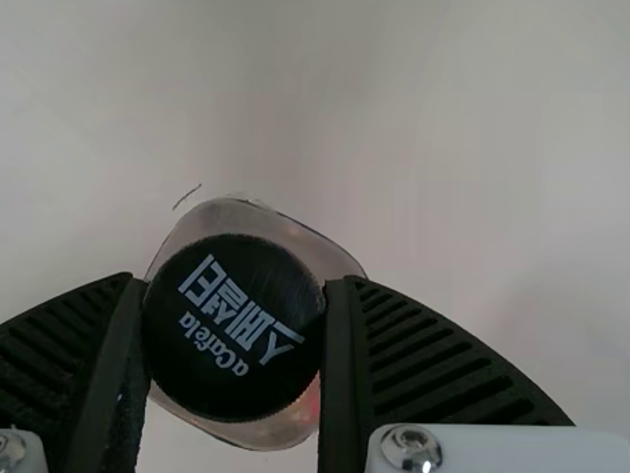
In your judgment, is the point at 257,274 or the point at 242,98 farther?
the point at 242,98

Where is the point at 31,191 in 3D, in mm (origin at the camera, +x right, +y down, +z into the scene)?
(-174, -28, 317)

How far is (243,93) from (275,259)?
0.773 ft

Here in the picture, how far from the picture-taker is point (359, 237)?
1.023ft

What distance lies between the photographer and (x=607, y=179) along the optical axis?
0.319 meters

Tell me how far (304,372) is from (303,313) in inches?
0.49

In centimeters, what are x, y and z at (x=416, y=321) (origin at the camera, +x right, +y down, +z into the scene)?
(2.0, 1.7, 10.7)

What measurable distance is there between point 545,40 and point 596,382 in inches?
7.88

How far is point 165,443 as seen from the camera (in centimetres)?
29.0

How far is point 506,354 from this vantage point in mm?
300

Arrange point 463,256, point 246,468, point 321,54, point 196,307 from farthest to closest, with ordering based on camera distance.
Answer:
point 321,54, point 463,256, point 246,468, point 196,307

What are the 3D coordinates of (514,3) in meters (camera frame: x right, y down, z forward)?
(0.122, -0.143, 0.340)

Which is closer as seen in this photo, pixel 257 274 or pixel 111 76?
pixel 257 274

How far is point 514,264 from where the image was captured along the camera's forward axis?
30.9 centimetres

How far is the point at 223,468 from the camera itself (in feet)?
0.943

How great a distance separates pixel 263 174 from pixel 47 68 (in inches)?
6.21

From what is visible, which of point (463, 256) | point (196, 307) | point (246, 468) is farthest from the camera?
point (463, 256)

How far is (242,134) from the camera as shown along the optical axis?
1.062ft

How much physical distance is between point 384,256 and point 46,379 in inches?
9.43

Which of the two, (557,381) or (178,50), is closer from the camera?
(557,381)

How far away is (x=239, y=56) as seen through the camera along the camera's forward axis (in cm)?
33.3

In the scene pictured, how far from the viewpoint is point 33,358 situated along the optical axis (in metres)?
0.089

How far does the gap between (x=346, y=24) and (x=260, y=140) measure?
92 millimetres
